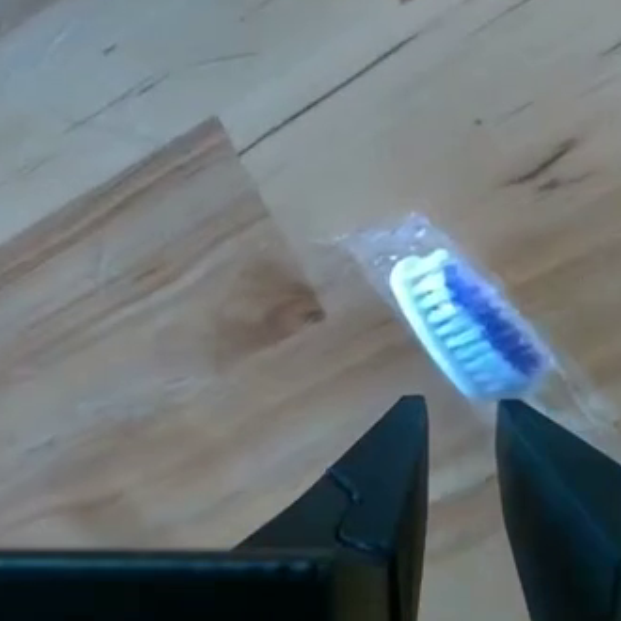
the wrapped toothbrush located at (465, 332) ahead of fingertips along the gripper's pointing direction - 8 mm
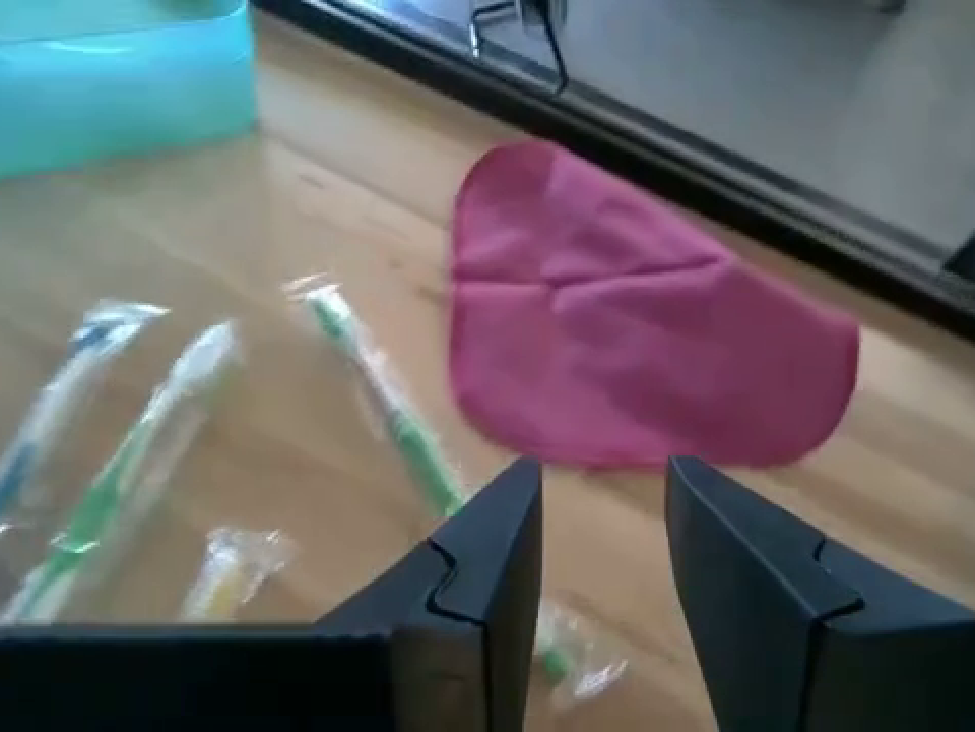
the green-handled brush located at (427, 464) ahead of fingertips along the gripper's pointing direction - 136 mm
